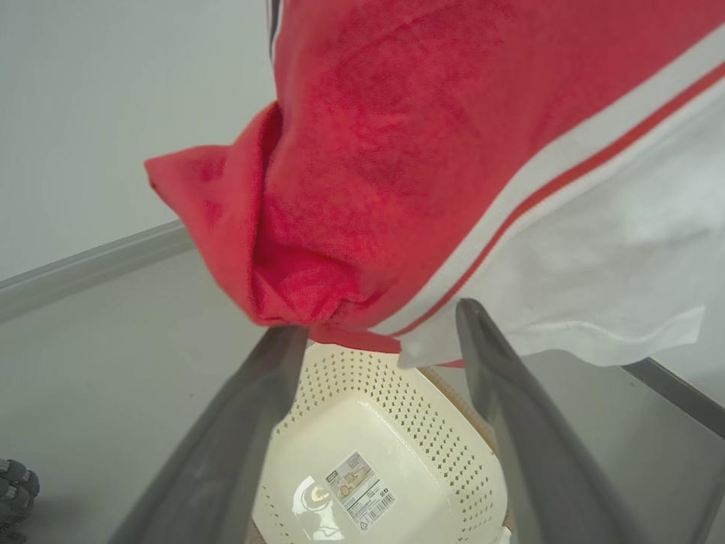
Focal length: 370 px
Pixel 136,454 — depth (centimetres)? approximately 41.3 cm
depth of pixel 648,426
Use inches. approximately 19.5 in
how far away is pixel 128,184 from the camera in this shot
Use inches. approximately 25.5 in
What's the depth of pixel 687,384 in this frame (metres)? approximately 0.493 m
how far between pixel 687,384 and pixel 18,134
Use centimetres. approximately 102.4 cm
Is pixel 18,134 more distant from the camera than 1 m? no
